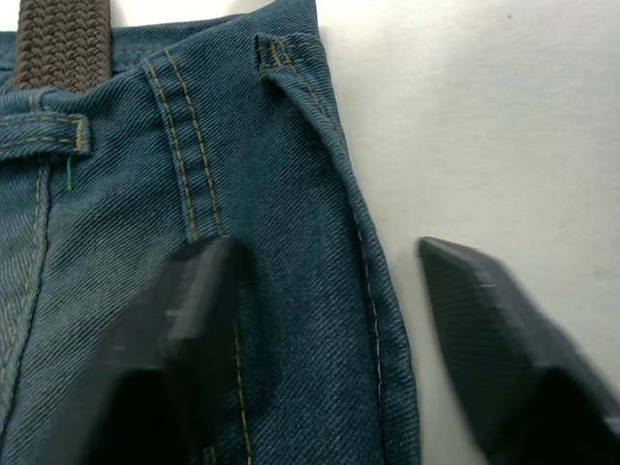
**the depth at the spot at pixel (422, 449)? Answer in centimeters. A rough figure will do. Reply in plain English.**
The estimated depth of the spot at pixel (422, 449) from the camera is 8 cm.

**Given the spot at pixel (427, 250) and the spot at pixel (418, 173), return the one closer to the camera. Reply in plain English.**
Between the spot at pixel (427, 250) and the spot at pixel (418, 173), the lens is nearest to the spot at pixel (427, 250).

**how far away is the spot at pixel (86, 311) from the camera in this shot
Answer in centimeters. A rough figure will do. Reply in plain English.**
The depth at the spot at pixel (86, 311) is 9 cm.

